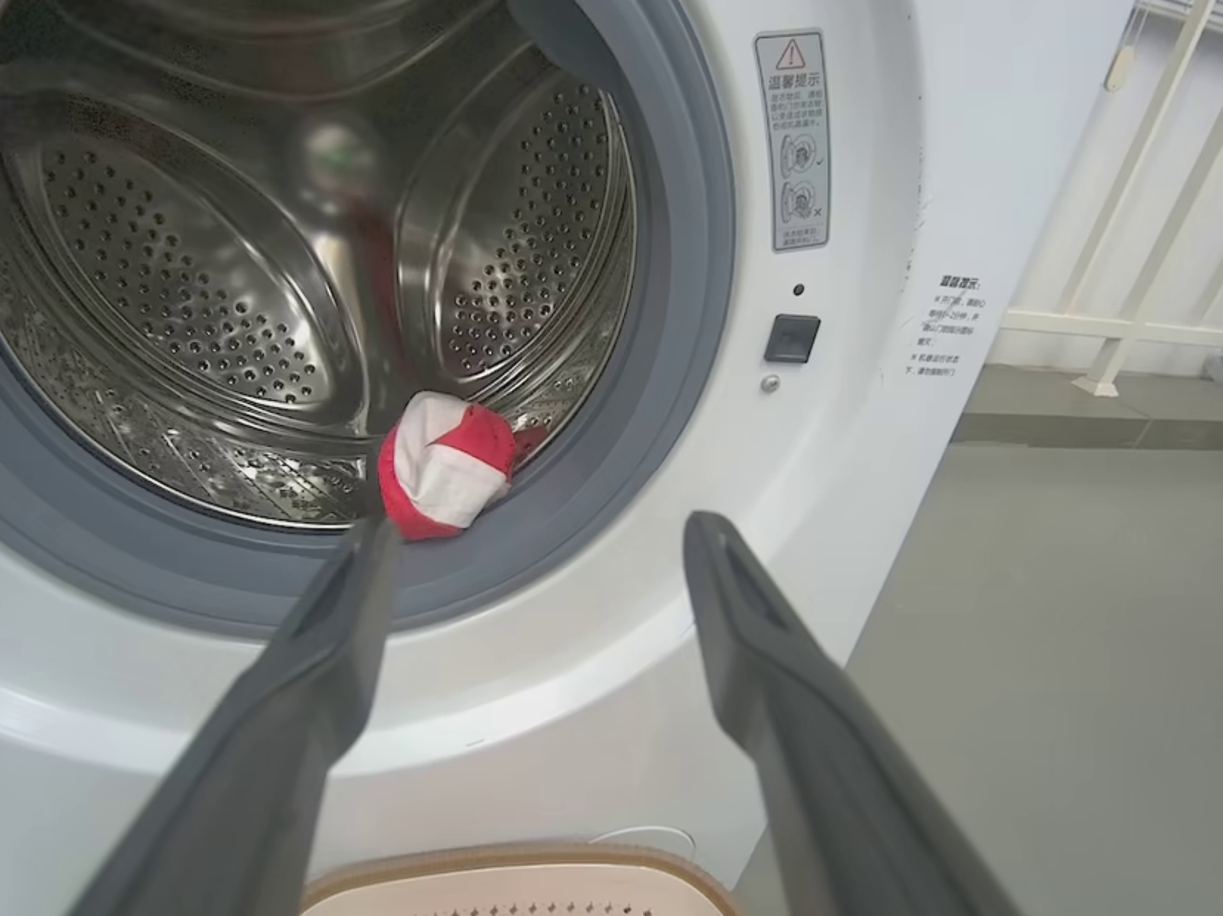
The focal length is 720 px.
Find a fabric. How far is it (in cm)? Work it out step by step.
Location: (450, 447)
Edges: (421, 539), (466, 403)
Size in the image = √((466 - 421)² + (539 - 403)²) = 143 px
True size ≈ 7.9 cm
Distance = focal length · true size / size in the image = 720 · 7.9 / 143 = 39.8 cm
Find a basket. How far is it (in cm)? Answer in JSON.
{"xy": [528, 904], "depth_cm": 43.7}
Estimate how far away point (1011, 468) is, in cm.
141.2
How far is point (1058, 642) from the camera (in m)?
0.995
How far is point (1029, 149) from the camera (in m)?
0.248
